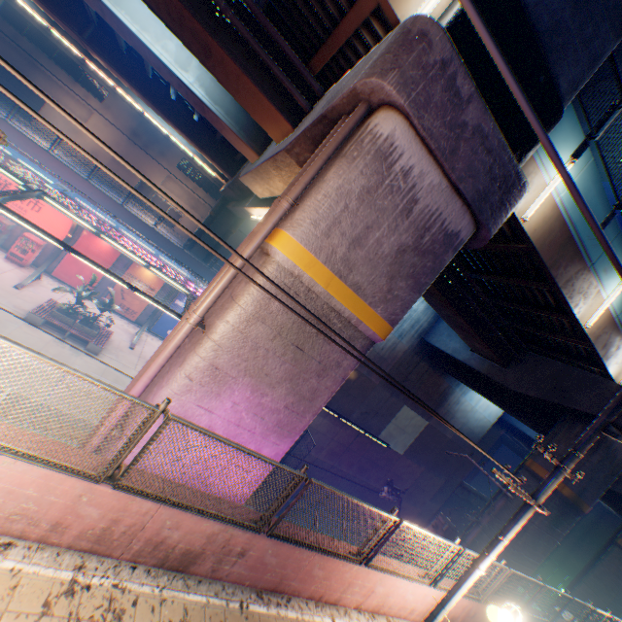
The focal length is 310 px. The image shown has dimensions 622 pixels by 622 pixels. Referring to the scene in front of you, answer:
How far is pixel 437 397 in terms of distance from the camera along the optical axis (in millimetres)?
21844

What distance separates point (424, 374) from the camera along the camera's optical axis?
2072 cm

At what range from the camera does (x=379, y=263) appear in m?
6.05

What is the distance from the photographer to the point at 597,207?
339 inches

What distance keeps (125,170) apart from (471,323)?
142ft

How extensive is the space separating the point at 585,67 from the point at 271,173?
27.1 ft

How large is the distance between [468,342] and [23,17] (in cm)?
5213

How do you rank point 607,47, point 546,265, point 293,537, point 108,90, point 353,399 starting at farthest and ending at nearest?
point 108,90 → point 353,399 → point 546,265 → point 607,47 → point 293,537

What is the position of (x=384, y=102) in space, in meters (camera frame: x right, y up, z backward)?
(1.26, 3.58, -5.34)

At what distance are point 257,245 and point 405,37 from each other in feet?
13.7

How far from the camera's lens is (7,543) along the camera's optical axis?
11.9 ft

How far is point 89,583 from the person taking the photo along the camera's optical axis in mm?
3859

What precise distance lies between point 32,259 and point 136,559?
2432 centimetres

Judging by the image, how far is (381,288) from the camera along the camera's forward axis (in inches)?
246

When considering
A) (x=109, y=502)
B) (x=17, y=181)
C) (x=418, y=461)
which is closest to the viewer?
(x=109, y=502)

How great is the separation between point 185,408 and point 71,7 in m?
25.8

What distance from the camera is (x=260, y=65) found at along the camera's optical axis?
26.2 feet

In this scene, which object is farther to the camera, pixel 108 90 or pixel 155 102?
pixel 108 90

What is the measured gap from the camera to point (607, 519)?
41094mm

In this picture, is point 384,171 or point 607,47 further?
point 607,47

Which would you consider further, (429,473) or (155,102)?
(429,473)

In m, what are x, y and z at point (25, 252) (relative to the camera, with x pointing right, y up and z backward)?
(-18.92, 3.90, -20.62)

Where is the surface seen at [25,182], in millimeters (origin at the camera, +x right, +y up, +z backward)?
(-11293, 5098, -12312)
